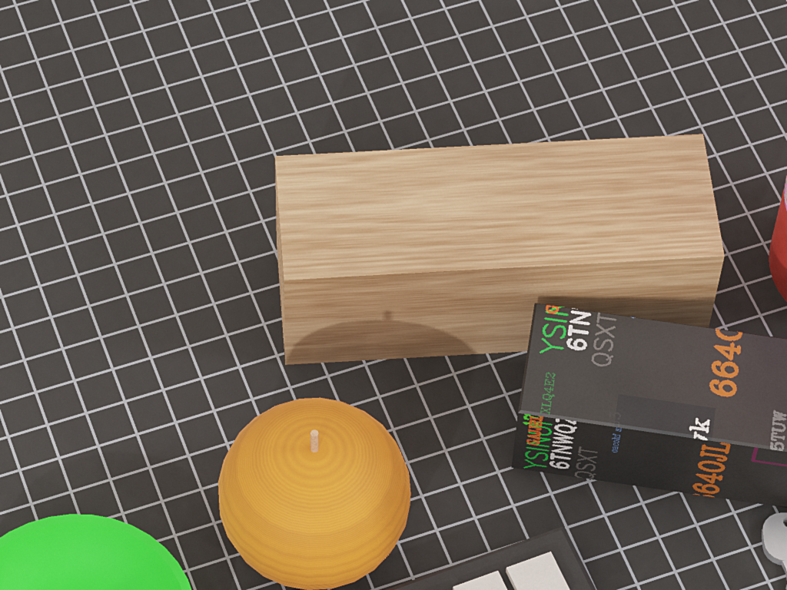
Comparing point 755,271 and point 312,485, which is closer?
point 312,485

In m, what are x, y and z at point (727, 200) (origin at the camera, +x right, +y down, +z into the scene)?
(0.122, -0.035, 1.029)

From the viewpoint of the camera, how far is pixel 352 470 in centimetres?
89.9

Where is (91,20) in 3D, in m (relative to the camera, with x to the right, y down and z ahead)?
(-0.114, -0.104, 1.067)

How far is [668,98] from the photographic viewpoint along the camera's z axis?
1054 mm

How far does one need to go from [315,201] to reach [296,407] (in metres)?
0.081

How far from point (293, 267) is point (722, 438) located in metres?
0.153

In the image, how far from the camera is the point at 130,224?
101.6 cm

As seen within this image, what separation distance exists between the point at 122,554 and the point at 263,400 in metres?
0.082

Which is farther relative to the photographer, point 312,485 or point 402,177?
point 402,177

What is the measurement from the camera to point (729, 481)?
95.0 centimetres

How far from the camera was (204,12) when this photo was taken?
1071mm

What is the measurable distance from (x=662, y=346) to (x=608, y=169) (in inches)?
2.60

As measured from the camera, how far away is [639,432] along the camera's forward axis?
0.932m

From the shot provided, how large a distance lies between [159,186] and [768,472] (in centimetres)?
24.8

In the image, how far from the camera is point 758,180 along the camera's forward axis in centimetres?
103.4

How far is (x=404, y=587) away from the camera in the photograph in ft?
3.031

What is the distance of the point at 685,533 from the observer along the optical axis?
0.953m

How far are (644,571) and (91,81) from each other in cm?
28.2

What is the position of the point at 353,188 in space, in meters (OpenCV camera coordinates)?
(-0.014, -0.036, 0.962)
